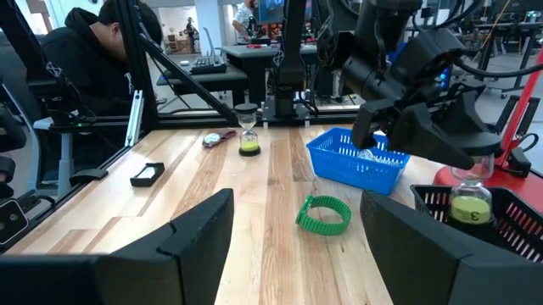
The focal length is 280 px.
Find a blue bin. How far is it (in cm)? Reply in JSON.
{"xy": [370, 174], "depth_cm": 41.7}
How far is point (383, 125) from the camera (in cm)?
29.5
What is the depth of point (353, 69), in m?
0.36
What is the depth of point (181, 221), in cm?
7.6
